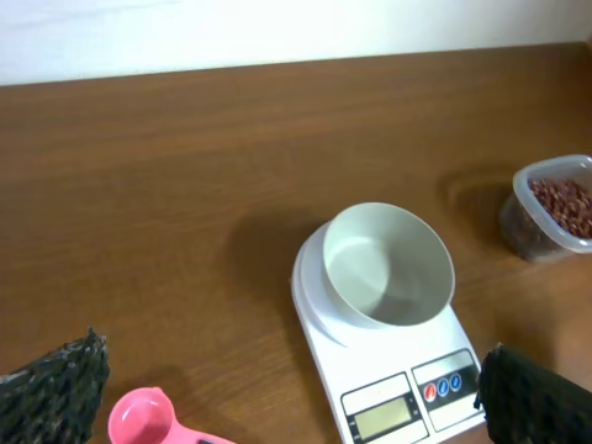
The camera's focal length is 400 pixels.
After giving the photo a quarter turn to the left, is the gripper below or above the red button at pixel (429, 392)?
below
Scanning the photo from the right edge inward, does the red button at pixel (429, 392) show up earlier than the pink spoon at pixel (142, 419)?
yes
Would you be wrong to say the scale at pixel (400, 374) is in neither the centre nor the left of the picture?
no
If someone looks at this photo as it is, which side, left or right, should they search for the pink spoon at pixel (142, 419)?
left
